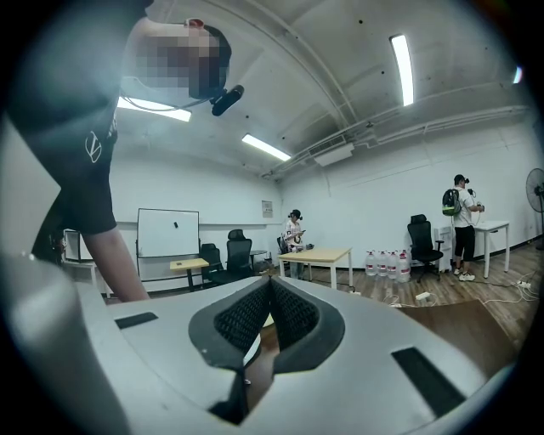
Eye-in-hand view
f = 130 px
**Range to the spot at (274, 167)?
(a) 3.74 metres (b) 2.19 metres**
(a)

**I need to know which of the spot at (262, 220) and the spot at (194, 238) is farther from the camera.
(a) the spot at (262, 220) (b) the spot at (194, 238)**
(a)

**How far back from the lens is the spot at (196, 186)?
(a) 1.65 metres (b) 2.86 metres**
(b)

